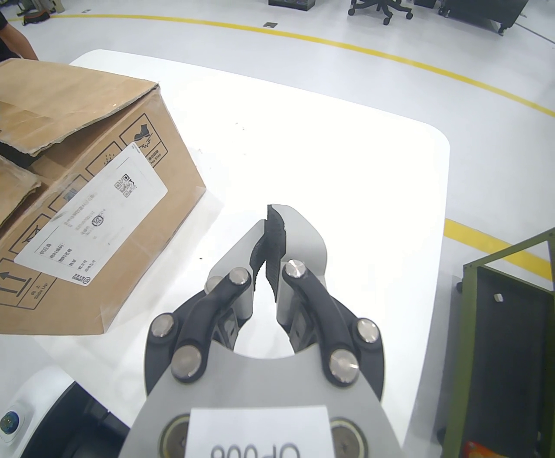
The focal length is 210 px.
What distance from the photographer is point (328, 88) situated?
1.43 meters

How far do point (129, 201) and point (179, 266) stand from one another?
0.352 feet

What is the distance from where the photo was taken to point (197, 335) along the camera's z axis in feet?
0.21

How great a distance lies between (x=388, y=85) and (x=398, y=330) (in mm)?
1800

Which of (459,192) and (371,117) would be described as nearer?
(371,117)

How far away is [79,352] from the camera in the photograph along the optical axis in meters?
0.24

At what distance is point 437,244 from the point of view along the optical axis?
273 mm

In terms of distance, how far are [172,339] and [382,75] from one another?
2.04 metres

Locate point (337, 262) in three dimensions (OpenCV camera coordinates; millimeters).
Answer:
(88, 51, 269)

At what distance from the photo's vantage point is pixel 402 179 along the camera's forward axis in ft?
1.05

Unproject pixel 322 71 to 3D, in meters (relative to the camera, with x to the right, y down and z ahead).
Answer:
(0.413, -1.150, 1.524)

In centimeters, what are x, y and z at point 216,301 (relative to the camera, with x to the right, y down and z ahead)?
(-1.9, 2.8, 7.5)

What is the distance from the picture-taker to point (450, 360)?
704 mm

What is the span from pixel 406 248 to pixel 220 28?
259.1 centimetres

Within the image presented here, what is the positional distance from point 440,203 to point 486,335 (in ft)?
2.28

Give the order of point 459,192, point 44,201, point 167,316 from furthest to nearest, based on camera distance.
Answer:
point 459,192
point 44,201
point 167,316

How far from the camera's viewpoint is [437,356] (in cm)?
71.5

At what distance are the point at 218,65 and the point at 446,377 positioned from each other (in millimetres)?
2280

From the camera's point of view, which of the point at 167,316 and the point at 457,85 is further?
the point at 457,85

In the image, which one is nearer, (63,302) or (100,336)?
(63,302)

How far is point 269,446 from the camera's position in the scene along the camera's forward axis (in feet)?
0.14

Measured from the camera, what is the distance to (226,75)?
1.533 ft

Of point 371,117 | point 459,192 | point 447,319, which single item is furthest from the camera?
point 459,192
